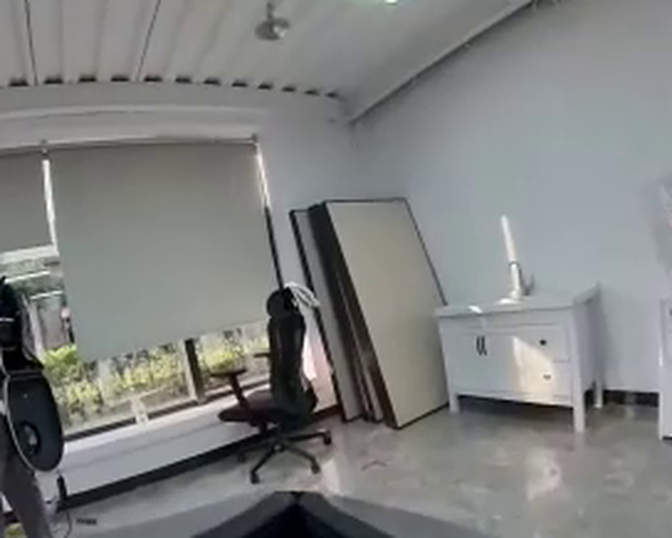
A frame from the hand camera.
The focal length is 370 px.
Find the depth of the spot at (399, 40). In cm, please. No need to be exact. Don't use digits.
two hundred eighty-eight centimetres

How far is the spot at (169, 18) beyond the spot at (542, 465) as seen from the camera? In cm, please. No need to be exact. Don't use digits.
thirty-three centimetres

farther from camera: the spot at (238, 146) than the spot at (161, 285)?
yes

Would you say the spot at (263, 260) is behind the spot at (604, 339), depth-wise, from the camera's view?
yes

What's the 3D distance the spot at (238, 146) to the spot at (399, 40)? In cm, please. No need to be exact. Don't use digits.
one hundred sixty-six centimetres

